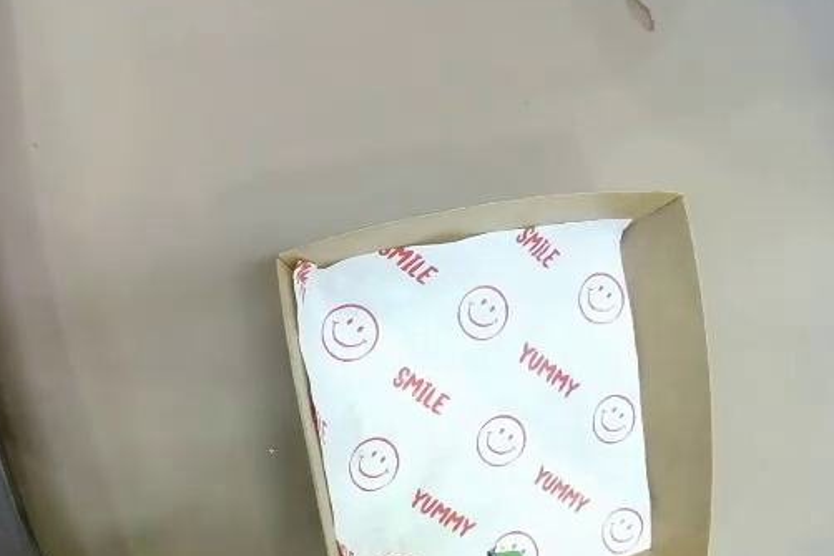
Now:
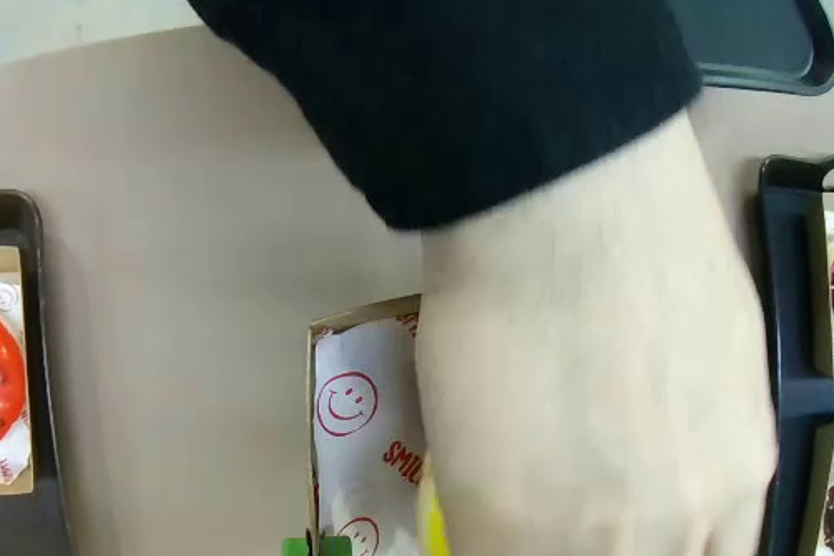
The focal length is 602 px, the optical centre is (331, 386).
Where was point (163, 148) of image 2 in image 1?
out of view
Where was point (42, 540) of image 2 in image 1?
out of view
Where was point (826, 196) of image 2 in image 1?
out of view
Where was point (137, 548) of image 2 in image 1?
[106, 361]
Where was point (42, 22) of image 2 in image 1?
out of view
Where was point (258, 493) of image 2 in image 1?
[331, 209]
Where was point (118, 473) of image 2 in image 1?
[61, 219]
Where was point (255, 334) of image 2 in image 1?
out of view
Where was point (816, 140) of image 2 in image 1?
out of view
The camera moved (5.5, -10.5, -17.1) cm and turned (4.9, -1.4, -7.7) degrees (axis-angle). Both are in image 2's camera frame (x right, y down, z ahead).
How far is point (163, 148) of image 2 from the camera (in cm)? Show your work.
In image 1: out of view, so can't triangulate
Estimated depth ≈ 34.2 cm
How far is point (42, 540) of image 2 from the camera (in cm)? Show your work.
In image 1: out of view, so can't triangulate
Estimated depth ≈ 35.3 cm
